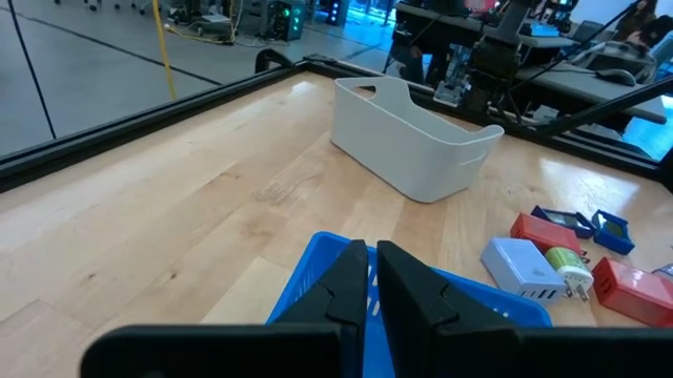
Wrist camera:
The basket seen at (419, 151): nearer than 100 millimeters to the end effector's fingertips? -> Nope
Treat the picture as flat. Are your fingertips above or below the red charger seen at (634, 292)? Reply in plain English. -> In the picture, the fingertips are above the red charger seen at (634, 292).
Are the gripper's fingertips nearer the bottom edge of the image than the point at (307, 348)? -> Nope.
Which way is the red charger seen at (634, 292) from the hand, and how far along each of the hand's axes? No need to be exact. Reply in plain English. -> Relative to the gripper's fingertips, the red charger seen at (634, 292) is positioned 255 millimeters right, 132 millimeters down and 158 millimeters forward.
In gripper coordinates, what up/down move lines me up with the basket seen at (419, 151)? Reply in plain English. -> For the arm to point straight at the basket seen at (419, 151), its up/down shift in the gripper's own frame is 30 millimeters down.
